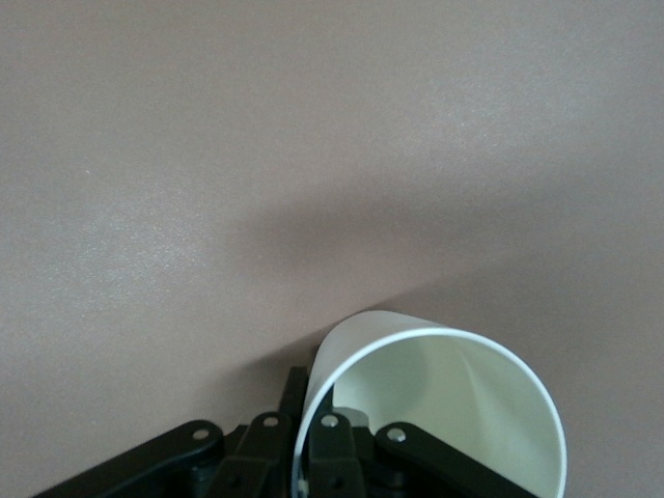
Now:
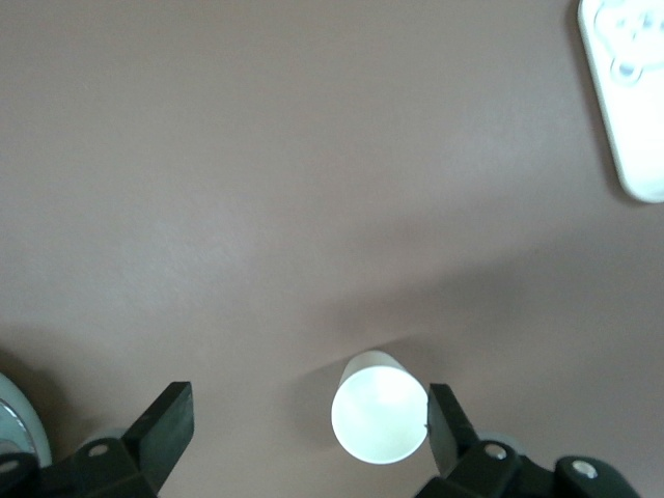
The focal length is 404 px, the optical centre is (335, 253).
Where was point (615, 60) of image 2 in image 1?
out of view
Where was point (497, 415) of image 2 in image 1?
[618, 415]
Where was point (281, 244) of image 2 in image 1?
[162, 85]
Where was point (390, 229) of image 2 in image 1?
[394, 51]
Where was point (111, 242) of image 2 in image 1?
out of view
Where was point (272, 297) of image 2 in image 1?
[148, 202]
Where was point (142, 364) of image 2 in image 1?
out of view
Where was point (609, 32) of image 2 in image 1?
out of view
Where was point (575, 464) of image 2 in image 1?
on the gripper
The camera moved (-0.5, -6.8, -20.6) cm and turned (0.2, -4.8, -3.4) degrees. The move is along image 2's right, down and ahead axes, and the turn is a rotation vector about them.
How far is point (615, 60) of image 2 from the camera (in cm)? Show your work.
Match in image 1: out of view, so can't triangulate
Depth by eye ≈ 39.0 cm
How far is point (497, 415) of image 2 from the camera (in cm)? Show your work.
Match in image 1: (618, 415)
Lens distortion: small
Without the rotation = (618, 415) rotated by (-0.2, 4.8, 3.4) degrees = (661, 446)
Shift in x = 661 − 497 = 164 px
Pixels from centre = 661 − 335 = 326 px
Depth = (focal length × move right − pixels from centre × move ahead) / shift = (404 × (-0.5) − 326 × (-20.6)) / 164 = (-202 − (-6715.6)) / 164 = 6513.6 / 164 = 39.7 cm
